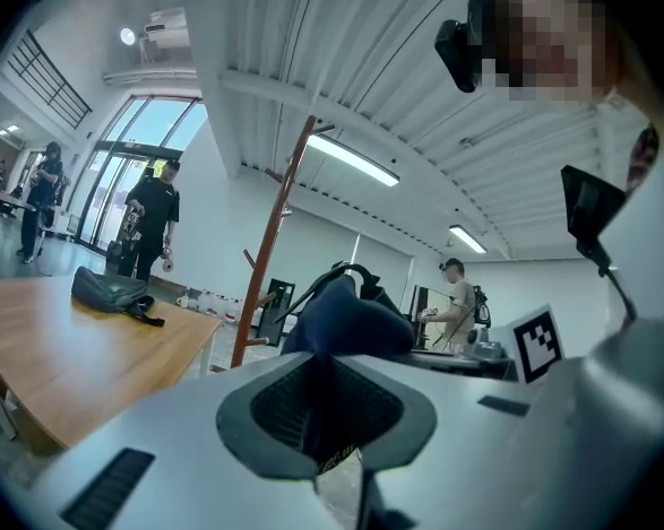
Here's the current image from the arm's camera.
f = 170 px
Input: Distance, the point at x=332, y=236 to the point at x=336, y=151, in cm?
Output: 199.2
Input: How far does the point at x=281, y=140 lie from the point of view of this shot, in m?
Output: 2.043
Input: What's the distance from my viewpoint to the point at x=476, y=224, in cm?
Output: 226.4
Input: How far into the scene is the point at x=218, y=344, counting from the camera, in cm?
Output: 190.3
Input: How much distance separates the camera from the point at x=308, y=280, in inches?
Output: 131.7
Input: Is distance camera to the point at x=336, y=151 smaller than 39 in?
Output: no
